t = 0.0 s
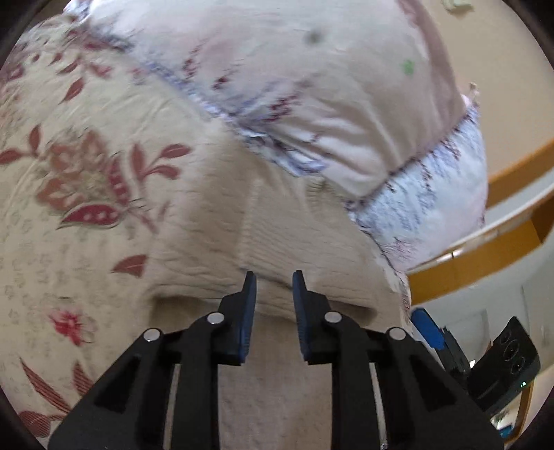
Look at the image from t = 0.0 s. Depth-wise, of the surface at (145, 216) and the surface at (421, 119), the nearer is the surface at (145, 216).
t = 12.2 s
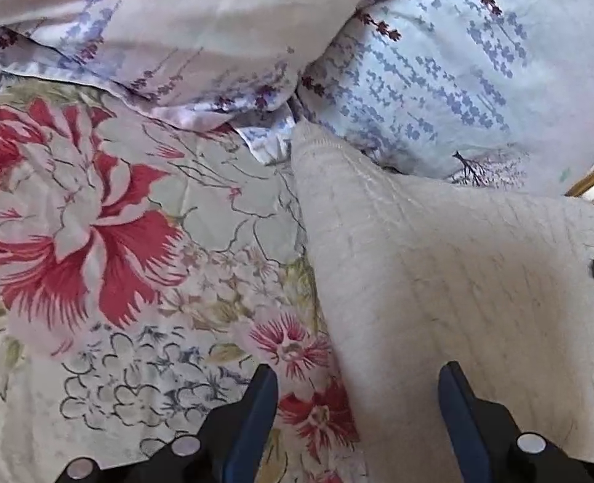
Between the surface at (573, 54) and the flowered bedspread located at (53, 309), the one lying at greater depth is the surface at (573, 54).
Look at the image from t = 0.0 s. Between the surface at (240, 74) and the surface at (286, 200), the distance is 14.5 centimeters.
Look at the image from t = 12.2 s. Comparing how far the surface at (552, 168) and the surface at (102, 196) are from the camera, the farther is the surface at (552, 168).
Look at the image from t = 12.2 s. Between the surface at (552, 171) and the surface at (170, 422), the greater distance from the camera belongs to the surface at (552, 171).
